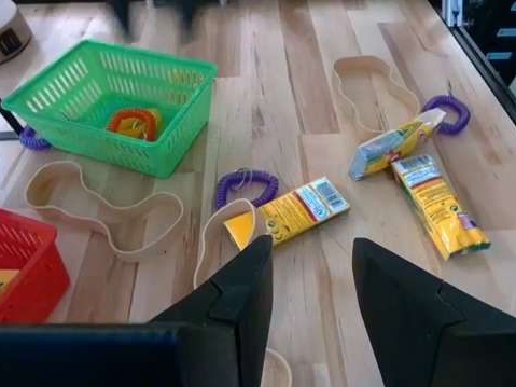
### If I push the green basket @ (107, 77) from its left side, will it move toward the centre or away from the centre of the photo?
Toward the centre.

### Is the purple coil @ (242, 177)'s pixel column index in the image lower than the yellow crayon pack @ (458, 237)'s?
Yes.

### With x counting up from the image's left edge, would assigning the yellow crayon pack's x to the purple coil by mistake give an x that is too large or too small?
Too large.

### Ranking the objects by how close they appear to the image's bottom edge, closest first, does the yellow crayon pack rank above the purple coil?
Yes.

